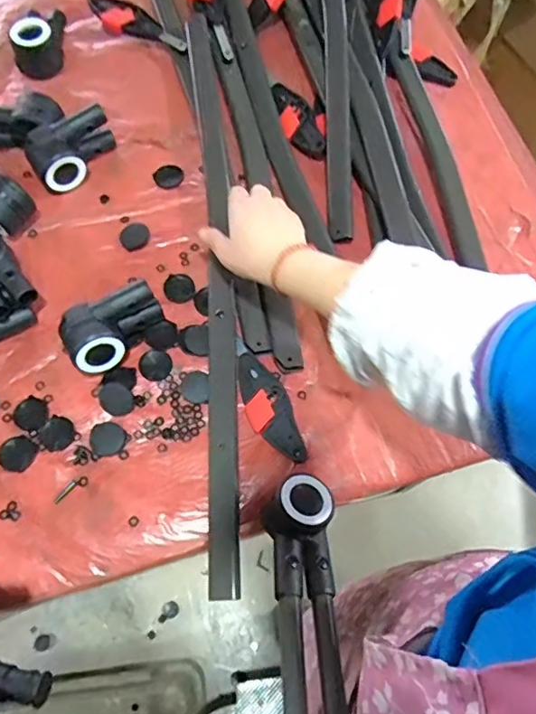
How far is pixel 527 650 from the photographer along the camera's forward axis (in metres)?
0.219

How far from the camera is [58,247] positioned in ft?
2.099

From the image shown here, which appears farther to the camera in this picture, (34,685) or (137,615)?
(137,615)

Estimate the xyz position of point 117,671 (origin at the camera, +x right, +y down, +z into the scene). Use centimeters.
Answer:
(-32.0, 66.9, 112.3)

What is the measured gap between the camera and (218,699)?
1.113 metres

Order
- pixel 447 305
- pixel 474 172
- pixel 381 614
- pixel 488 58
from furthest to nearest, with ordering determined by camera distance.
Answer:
pixel 488 58, pixel 474 172, pixel 381 614, pixel 447 305

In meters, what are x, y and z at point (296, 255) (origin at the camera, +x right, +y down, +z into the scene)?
(0.025, -0.088, 0.486)

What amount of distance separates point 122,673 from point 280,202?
3.420 ft

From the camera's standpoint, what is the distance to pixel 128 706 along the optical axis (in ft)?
3.466

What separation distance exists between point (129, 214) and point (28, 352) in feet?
0.668

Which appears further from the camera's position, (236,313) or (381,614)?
(236,313)

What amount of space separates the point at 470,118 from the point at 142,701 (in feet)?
3.874

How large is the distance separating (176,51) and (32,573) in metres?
0.660

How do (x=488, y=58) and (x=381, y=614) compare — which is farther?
(x=488, y=58)

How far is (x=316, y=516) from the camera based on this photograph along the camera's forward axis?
46.7 centimetres

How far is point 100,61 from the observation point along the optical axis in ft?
2.489

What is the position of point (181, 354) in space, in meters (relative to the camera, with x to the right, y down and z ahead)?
(-0.092, -0.002, 0.582)

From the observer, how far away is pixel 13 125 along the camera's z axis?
0.647 m

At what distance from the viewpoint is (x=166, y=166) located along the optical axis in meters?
0.681

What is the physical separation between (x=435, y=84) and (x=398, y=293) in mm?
466

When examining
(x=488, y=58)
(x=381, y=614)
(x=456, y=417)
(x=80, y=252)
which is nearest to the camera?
(x=456, y=417)

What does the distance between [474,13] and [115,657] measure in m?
1.802

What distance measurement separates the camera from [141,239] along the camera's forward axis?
640 mm
